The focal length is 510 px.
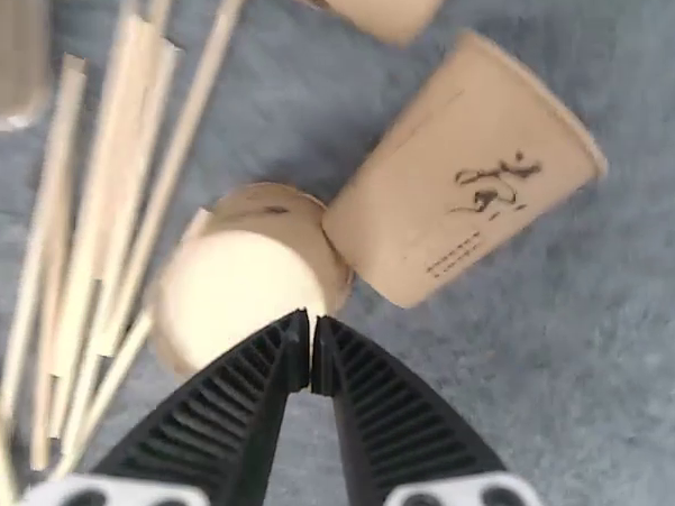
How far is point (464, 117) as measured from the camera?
16.6cm

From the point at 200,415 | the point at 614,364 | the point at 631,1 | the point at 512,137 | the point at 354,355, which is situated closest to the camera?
the point at 200,415

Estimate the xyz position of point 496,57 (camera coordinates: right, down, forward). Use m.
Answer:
(0.051, -0.063, 0.161)

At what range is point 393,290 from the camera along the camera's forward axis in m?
0.187

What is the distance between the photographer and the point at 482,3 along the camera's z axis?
0.722 feet

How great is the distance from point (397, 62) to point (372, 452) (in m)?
0.182

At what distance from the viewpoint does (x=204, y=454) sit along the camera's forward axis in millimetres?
85

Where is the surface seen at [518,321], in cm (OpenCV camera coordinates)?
(8.5, 3.2, 23.8)

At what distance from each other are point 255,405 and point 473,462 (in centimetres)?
4.1

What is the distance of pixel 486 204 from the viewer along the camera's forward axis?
0.558ft

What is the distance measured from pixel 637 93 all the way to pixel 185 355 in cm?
21.8

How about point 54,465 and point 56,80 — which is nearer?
point 56,80

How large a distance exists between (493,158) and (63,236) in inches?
7.37

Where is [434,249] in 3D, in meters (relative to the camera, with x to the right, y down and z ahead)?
(0.034, -0.001, 0.179)

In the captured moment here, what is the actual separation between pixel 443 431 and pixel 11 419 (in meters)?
0.239

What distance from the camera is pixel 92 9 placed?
8.70 inches

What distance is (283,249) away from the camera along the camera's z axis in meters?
0.153

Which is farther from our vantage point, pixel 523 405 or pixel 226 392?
pixel 523 405

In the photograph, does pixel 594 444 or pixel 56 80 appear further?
pixel 594 444

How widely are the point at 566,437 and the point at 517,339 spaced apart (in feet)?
0.183

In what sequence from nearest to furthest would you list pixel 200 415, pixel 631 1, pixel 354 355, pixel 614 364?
pixel 200 415
pixel 354 355
pixel 631 1
pixel 614 364

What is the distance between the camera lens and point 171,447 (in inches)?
3.38

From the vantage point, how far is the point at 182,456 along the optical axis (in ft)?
0.276
